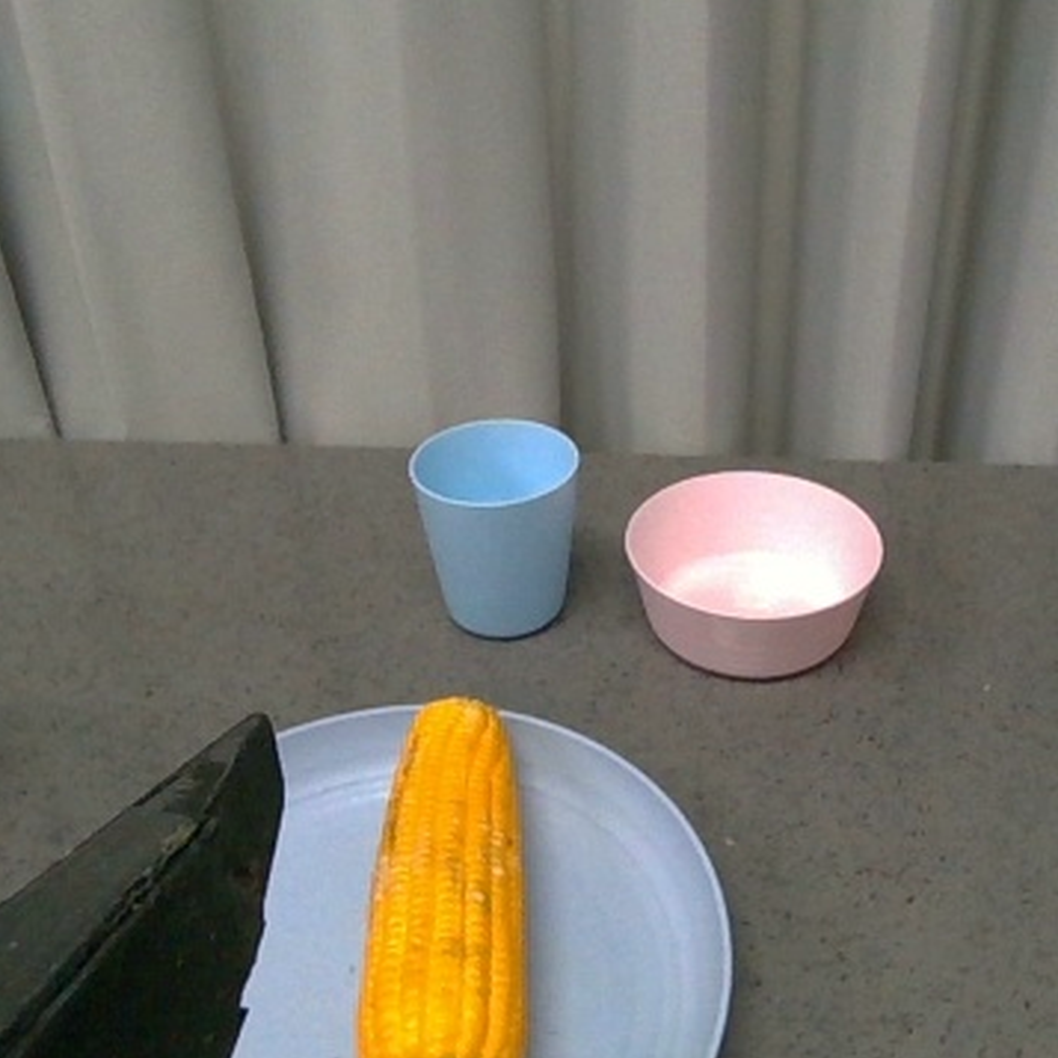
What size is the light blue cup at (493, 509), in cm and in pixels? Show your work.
Actual size: about 10.5 cm
Edge pixels: (493, 422), (493, 635)
Size in pixels = 635 - 422 = 213 px
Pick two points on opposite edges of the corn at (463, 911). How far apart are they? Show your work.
Actual size: about 4.7 cm
Edge pixels: (371, 911), (523, 911)
Size in pixels = 523 - 371 = 152 px
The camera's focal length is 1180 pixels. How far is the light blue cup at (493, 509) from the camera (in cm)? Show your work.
Distance = focal length * actual size / size in pixels = 1180 * 10.5 / 213 = 58.2 cm
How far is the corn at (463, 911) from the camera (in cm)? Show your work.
Distance = focal length * actual size / size in pixels = 1180 * 4.7 / 152 = 36.5 cm
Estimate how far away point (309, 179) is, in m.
0.651
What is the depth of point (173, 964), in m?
0.080
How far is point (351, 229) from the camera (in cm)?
66.2
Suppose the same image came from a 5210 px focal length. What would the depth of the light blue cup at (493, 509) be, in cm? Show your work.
Distance = focal length * actual size / size in pixels = 5210 * 10.5 / 213 = 256.8 cm
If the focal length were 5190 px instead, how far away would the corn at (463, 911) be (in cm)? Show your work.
Distance = focal length * actual size / size in pixels = 5190 * 4.7 / 152 = 160.5 cm
